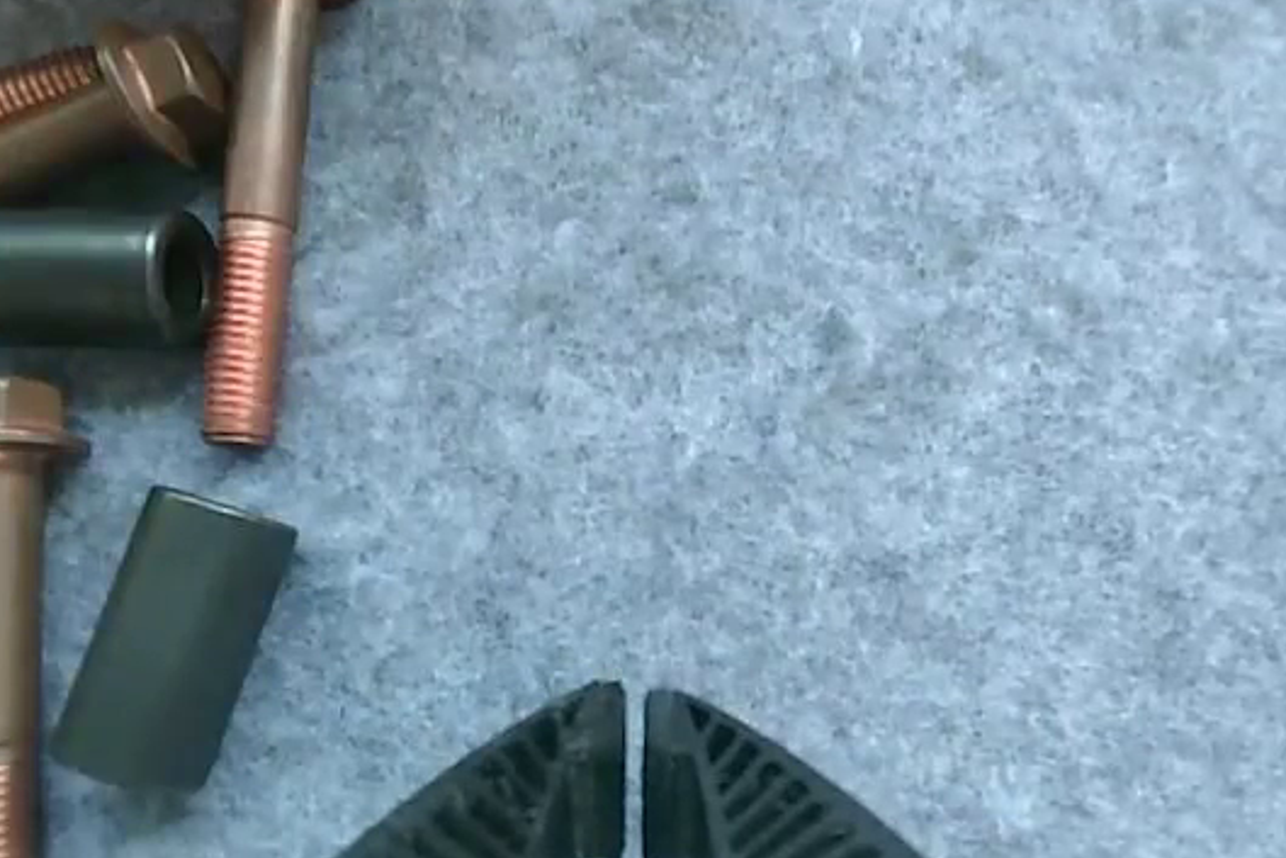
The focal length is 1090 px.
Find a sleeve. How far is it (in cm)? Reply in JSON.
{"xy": [178, 635], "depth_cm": 13.8}
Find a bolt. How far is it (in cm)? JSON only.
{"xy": [261, 173], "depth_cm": 14.5}
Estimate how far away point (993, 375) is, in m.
0.150
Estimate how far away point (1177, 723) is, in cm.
14.3
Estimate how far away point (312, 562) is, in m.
0.151
